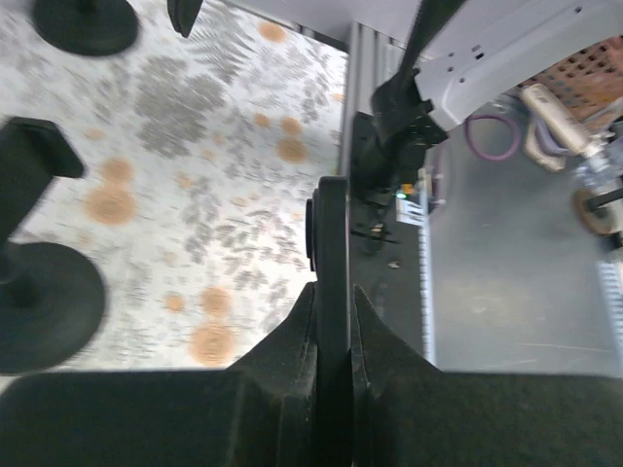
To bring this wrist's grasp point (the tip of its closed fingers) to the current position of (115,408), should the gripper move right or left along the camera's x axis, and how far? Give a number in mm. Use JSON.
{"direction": "left", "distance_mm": 25}

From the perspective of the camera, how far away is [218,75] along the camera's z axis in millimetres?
559

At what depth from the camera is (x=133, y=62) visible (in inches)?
20.59

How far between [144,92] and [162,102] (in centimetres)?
2.2

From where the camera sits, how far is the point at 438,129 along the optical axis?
0.440 meters

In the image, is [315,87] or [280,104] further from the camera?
[315,87]

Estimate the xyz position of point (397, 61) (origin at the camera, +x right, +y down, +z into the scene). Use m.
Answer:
(0.149, -0.295, 0.710)

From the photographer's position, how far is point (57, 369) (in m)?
0.355

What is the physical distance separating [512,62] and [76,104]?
45.3cm

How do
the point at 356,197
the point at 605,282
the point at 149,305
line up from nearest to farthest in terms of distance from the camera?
the point at 149,305, the point at 356,197, the point at 605,282

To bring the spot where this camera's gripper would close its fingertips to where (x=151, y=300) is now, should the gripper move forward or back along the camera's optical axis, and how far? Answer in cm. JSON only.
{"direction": "forward", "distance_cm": 25.6}

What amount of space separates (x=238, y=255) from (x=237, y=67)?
0.278 m

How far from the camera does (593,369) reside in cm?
54.6

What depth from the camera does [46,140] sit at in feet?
0.687

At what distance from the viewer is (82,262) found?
0.392m

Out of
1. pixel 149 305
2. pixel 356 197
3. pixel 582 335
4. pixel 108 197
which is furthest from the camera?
pixel 582 335

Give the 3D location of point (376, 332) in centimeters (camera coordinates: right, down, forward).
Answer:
(1.5, 2.3, 9.6)

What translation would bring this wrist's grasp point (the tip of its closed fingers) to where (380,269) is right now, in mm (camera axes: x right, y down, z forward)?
(74, 23, 353)

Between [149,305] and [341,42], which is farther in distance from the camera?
[341,42]

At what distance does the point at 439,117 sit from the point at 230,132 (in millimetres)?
251

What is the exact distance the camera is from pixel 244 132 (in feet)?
1.742

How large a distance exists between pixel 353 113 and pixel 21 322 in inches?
18.29

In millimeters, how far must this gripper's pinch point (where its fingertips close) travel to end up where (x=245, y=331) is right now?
291

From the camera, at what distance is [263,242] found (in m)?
0.471

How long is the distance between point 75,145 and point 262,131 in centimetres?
20.6

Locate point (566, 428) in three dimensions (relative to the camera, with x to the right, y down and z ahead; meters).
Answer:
(0.019, 0.015, 0.030)

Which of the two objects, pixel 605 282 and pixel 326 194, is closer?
pixel 326 194
